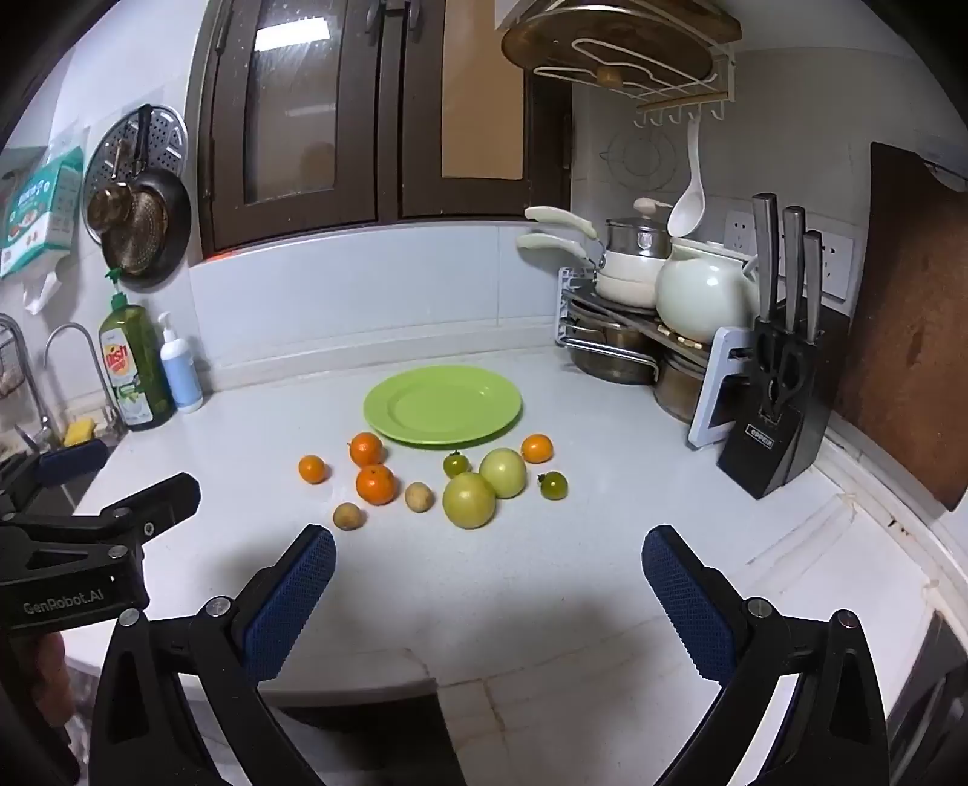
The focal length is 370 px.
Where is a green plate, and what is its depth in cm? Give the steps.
Location: (431, 405)
Edge pixels: (363, 405), (521, 405)
Apparent size = 521 - 363 = 158 px
Actual size ~ 22.2 cm
Depth = focal length * actual size / apparent size = 370 * 22.2 / 158 = 52.0 cm
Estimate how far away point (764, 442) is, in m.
0.349
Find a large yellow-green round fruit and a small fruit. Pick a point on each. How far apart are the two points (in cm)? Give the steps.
Large yellow-green round fruit: at (469, 495), depth ~ 33.0 cm
Small fruit: at (374, 481), depth ~ 35.5 cm
Gap in the image plane ~ 9.6 cm
Depth gap = 35.5 - 33.0 = 2.5 cm
Straight-line distance = sqrt(gap in the image plane**2 + depth gap**2) = sqrt(9.6**2 + 2.5**2) = 9.9 cm
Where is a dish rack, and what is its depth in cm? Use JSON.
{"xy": [727, 358], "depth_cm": 37.8}
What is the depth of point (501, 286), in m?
0.702
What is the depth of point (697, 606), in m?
0.071
